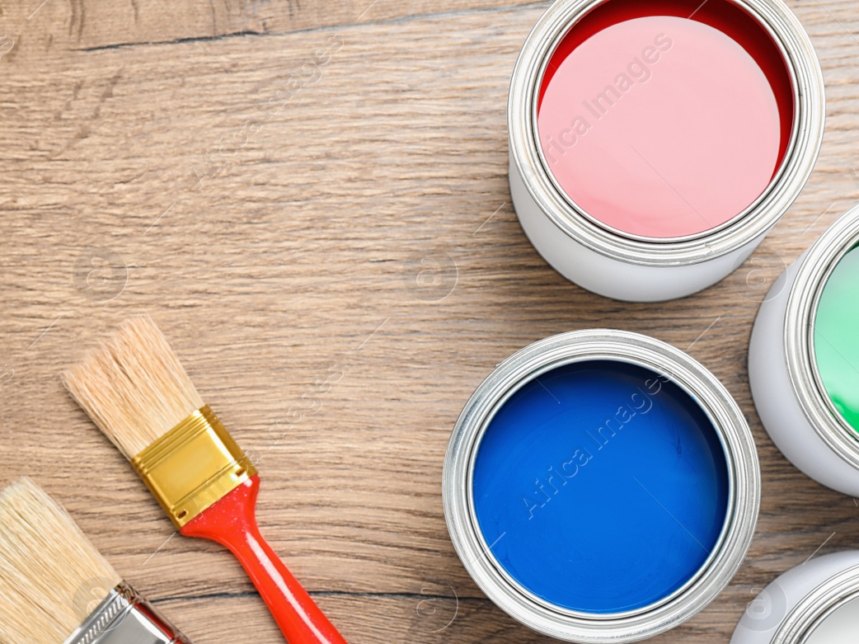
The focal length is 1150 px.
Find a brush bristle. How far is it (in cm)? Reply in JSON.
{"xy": [25, 574], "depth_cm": 43.0}
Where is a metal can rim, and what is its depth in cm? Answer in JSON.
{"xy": [711, 409], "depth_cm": 38.8}
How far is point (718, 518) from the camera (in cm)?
39.3
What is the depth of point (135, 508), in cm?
44.6
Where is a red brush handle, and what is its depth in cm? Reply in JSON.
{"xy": [305, 627], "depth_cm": 42.8}
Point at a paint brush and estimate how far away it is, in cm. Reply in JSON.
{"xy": [222, 507], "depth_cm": 43.2}
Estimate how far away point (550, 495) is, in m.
0.393
